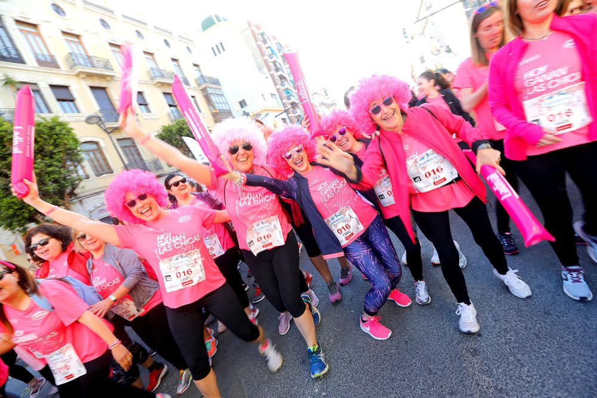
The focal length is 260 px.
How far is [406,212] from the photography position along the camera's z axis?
7.40ft

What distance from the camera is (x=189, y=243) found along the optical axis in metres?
2.29

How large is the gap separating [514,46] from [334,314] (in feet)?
9.69

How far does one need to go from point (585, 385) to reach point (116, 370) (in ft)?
13.8

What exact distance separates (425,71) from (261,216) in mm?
3443

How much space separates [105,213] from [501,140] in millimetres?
18819

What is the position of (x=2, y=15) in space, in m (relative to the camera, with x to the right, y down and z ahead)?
(-14.96, -9.25, 13.37)

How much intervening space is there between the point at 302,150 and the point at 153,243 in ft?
5.04

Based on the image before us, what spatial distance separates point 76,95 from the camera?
15812 mm

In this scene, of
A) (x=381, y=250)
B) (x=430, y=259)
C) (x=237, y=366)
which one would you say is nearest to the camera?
(x=381, y=250)

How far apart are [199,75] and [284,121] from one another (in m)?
17.8

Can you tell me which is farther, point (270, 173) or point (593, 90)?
point (270, 173)

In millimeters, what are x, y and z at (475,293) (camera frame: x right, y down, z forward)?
(1709, 916, 2557)

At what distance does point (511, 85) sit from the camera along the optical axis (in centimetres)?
186

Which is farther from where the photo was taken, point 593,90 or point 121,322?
point 121,322

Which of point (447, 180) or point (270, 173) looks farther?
point (270, 173)

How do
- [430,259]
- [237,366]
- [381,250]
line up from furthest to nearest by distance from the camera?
[430,259]
[237,366]
[381,250]

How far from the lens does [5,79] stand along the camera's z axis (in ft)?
41.7

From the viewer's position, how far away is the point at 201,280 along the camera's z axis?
224 cm

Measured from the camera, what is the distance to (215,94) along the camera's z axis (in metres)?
28.0

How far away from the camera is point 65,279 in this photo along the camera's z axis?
2396mm

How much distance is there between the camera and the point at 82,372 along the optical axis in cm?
209

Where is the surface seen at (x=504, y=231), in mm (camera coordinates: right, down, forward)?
(2315, 369, 2973)
